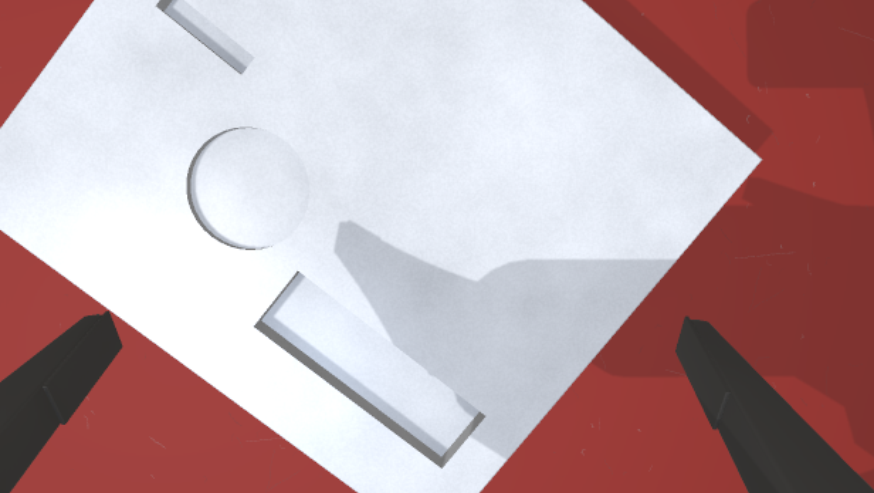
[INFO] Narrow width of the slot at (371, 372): 0.9 inches
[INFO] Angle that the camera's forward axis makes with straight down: 6 deg
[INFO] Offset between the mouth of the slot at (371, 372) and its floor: 0.3 inches
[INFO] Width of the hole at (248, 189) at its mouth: 1.4 inches
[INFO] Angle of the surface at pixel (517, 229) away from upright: 90 deg
